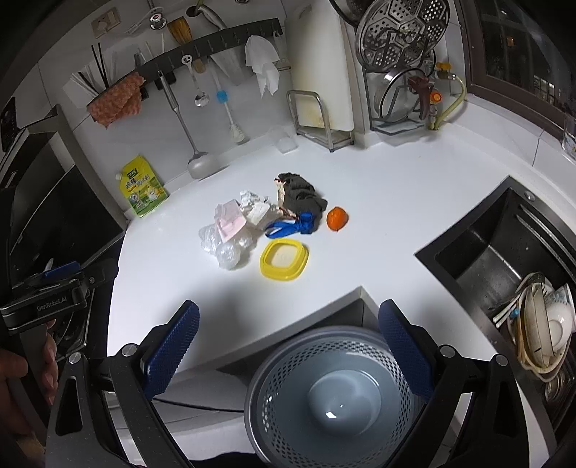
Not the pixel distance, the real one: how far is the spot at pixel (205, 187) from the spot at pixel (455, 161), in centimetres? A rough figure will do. 69 cm
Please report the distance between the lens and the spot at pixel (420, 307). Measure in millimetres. 236 mm
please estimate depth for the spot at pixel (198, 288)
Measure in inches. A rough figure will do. 14 in
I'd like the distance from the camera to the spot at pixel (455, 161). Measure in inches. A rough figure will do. 17 in
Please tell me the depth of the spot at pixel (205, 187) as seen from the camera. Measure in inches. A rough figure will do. 24 in
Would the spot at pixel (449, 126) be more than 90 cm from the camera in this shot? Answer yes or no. No
